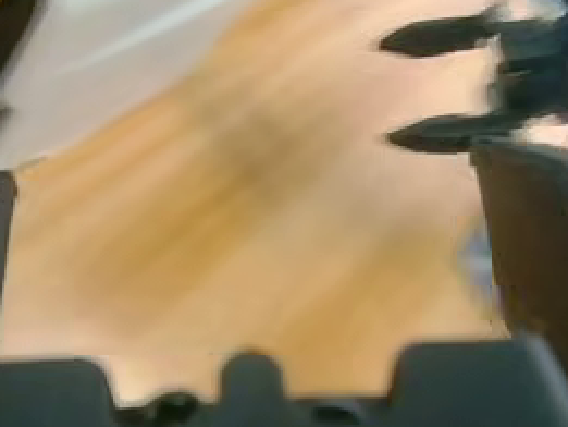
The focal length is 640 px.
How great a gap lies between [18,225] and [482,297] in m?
0.472

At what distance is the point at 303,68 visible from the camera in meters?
0.614

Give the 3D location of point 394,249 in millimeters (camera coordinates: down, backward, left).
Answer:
(33, -609, -102)

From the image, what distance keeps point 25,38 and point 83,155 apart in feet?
0.612

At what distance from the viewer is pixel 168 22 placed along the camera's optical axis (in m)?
0.334

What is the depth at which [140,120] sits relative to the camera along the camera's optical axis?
1.532 ft

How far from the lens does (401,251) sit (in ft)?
2.012

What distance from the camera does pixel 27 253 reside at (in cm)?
37.7

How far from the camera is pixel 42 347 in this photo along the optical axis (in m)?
0.364

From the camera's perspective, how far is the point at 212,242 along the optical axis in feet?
1.546

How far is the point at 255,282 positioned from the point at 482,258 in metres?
0.312

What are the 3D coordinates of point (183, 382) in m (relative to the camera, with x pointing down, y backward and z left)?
(0.110, -0.417, 0.066)

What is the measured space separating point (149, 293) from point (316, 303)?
6.01 inches

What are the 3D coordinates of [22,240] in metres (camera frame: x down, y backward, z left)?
(0.016, -0.378, 0.158)

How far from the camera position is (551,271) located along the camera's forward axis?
0.098 metres

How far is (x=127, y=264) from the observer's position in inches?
16.50
